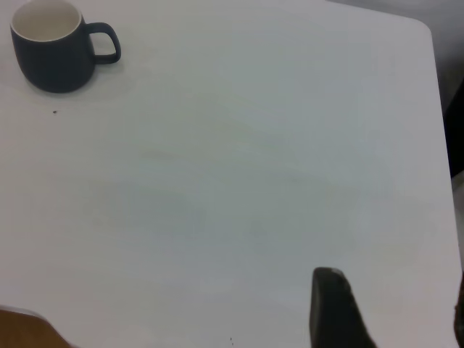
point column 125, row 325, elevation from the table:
0mm.
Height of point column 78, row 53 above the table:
55mm.
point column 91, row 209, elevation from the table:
0mm.
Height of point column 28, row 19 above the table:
81mm.
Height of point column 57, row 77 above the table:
31mm.
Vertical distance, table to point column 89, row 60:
30mm.
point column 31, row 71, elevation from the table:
32mm.
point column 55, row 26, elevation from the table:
73mm.
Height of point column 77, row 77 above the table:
22mm.
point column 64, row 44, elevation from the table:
76mm.
